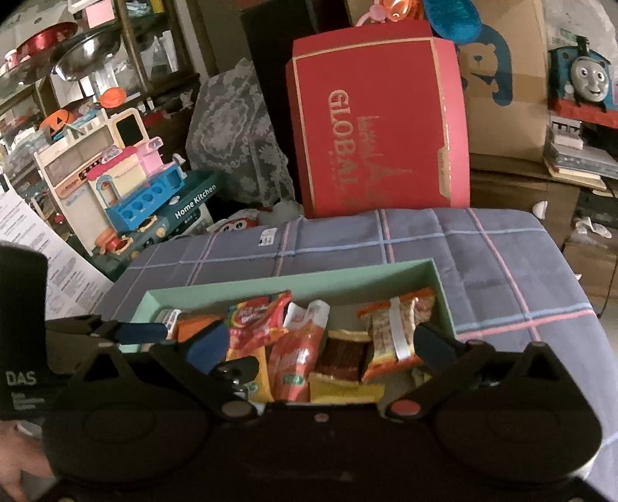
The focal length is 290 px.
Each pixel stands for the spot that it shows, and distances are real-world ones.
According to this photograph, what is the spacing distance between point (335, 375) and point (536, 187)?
1.853 ft

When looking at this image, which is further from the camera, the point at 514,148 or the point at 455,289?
the point at 514,148

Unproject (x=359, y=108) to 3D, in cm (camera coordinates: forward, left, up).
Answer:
(48.4, -7.4, 27.2)

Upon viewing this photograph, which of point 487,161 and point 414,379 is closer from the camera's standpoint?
point 414,379

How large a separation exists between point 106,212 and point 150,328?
2.486 ft

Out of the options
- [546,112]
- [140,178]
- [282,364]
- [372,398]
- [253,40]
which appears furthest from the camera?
[140,178]

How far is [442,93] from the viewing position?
0.420 metres

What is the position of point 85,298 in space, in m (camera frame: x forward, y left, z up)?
(0.514, 0.567, -0.108)

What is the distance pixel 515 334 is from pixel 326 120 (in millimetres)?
479

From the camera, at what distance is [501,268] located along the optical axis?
0.327m

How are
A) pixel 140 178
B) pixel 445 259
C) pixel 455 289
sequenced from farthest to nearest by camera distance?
pixel 140 178 > pixel 445 259 > pixel 455 289

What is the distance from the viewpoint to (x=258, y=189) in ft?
3.375

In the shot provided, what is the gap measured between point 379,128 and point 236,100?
68.6cm

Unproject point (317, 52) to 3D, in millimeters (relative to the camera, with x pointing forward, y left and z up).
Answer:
(459, 6, 394)

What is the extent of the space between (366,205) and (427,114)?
21.5 centimetres

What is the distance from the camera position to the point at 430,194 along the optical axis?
504mm

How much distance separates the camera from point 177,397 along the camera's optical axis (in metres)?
0.054

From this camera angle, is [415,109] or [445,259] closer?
[445,259]

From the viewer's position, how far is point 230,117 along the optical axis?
3.072 ft

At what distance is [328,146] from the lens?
1.756ft

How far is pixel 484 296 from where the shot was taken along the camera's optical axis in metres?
0.302

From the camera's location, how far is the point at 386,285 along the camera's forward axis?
0.314 meters

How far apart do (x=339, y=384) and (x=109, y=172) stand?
921 millimetres
